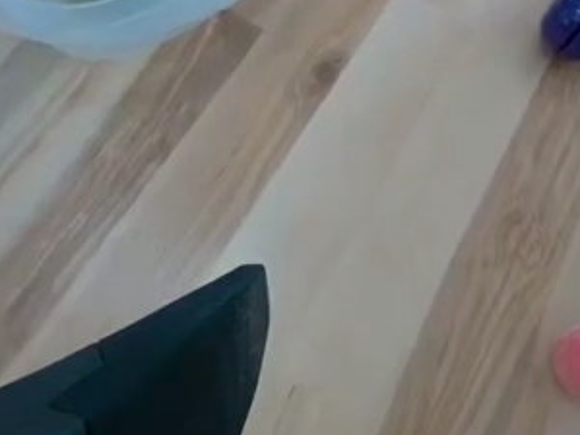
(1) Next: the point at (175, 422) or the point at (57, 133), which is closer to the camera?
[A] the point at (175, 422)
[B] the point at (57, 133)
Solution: [A]
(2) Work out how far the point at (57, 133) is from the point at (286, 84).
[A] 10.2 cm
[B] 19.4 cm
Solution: [A]
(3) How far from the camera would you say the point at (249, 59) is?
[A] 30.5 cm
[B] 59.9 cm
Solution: [A]
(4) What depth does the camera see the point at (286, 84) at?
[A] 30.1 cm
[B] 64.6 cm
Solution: [A]
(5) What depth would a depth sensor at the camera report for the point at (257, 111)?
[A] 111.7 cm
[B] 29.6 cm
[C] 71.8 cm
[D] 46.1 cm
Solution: [B]
